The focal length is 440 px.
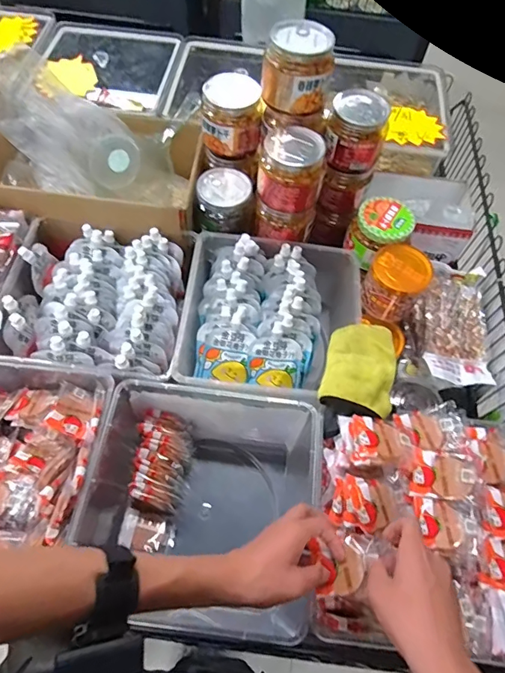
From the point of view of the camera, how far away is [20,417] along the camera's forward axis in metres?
0.66

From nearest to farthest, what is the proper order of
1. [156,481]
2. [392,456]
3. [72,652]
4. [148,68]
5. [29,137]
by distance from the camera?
[72,652], [392,456], [156,481], [29,137], [148,68]

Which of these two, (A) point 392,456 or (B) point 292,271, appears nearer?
(A) point 392,456

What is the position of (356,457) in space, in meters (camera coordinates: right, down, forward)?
(0.134, 0.156, 0.568)

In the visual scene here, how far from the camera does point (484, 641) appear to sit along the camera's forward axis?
0.50m

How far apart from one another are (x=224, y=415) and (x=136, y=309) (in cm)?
21.8

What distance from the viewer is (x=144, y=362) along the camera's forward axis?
696mm

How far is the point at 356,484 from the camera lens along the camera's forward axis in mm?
552

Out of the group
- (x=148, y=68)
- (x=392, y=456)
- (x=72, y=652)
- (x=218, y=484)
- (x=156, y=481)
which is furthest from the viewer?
(x=148, y=68)

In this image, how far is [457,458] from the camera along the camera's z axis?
569 mm

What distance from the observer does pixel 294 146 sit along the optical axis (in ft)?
2.27

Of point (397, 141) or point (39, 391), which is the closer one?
point (39, 391)

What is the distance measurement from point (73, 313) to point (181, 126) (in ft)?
1.40

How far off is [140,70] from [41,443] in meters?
0.78

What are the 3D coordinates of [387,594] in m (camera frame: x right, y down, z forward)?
(0.127, 0.242, 0.414)

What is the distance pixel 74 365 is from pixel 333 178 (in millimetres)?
573

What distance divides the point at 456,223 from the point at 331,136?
315mm

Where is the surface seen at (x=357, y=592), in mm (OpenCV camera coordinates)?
(115, 281, 484)

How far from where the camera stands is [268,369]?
755mm

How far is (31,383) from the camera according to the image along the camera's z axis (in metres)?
0.69

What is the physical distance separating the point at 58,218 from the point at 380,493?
71.3cm

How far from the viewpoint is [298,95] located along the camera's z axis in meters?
0.68

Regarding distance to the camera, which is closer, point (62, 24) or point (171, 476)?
point (171, 476)
